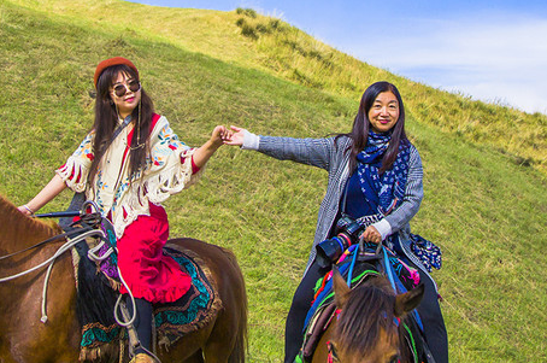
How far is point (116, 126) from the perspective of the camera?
13.7ft

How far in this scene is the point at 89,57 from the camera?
1603cm

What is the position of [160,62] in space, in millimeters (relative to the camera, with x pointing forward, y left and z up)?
(17316, 3111, 3293)

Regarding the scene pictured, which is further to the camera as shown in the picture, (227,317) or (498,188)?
(498,188)

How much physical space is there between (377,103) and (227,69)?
14.8 meters

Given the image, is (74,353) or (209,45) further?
(209,45)

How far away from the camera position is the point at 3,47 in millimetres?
15421

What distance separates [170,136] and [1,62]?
1243 cm

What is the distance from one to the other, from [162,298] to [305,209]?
9.49 metres

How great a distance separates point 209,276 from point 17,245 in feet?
4.44

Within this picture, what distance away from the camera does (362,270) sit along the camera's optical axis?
4.21 m

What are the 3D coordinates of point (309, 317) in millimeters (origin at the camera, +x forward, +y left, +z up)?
(4181, -225, -868)

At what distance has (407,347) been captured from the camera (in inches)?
154

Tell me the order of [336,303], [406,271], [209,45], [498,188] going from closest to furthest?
[336,303]
[406,271]
[498,188]
[209,45]

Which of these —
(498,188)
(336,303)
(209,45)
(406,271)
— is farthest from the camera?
(209,45)

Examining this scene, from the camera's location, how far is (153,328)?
409 cm

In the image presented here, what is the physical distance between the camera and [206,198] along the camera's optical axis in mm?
12724

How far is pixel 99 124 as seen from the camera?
413 centimetres

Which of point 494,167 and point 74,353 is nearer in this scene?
point 74,353

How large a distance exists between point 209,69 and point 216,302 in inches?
562

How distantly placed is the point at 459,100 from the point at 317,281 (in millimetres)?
24336

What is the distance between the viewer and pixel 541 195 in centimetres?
1929

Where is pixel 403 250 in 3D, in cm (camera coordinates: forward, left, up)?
(444, -88, -46)
